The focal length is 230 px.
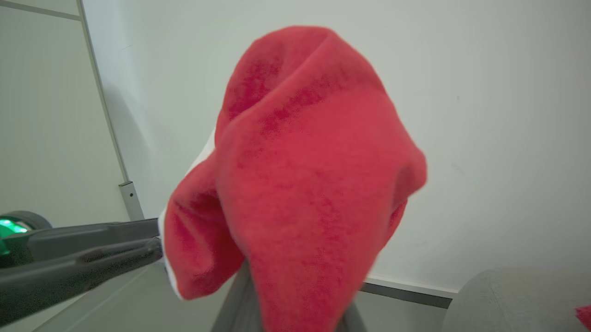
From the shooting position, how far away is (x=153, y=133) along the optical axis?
0.887 meters

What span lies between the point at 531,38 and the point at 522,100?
11.7 centimetres

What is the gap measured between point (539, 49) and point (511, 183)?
0.909ft

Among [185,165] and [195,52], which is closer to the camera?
[195,52]

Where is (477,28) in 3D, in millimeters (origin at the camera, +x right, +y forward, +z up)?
(366, 429, 312)

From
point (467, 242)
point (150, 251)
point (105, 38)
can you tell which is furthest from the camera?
point (105, 38)

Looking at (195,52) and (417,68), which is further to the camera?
(195,52)

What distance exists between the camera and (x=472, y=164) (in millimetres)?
512

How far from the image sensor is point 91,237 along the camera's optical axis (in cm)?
12.7

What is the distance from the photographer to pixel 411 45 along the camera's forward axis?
1.585ft

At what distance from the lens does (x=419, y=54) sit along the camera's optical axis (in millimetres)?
482

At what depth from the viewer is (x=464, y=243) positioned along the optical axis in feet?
1.890

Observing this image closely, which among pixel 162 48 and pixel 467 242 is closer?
pixel 467 242

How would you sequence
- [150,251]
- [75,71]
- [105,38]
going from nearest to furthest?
[150,251], [75,71], [105,38]

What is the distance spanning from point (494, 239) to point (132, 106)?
4.177 ft

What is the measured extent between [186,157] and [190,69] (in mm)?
309

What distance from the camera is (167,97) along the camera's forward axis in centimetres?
79.9

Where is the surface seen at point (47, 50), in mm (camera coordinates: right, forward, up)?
(-702, 594, 381)

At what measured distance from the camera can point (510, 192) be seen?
0.499 metres

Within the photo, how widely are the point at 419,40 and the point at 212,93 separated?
59.1cm

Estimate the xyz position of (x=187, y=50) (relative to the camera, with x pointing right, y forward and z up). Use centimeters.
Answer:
(-33.9, 70.3, 42.6)

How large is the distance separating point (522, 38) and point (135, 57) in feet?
3.615

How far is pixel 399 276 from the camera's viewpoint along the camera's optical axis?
68.1 centimetres
